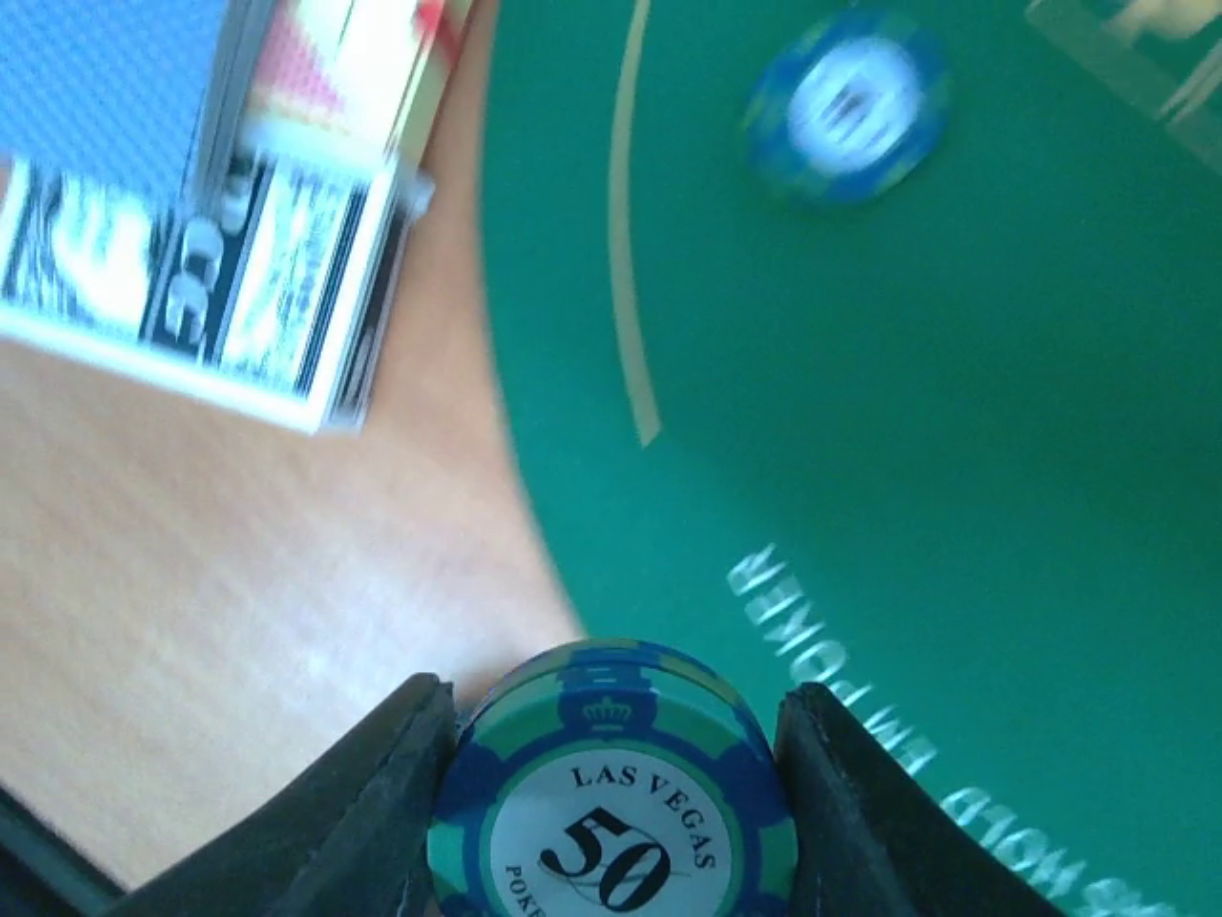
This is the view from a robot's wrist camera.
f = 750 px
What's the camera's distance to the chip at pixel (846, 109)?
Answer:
17.0 cm
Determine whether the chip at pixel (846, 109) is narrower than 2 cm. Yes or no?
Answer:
No
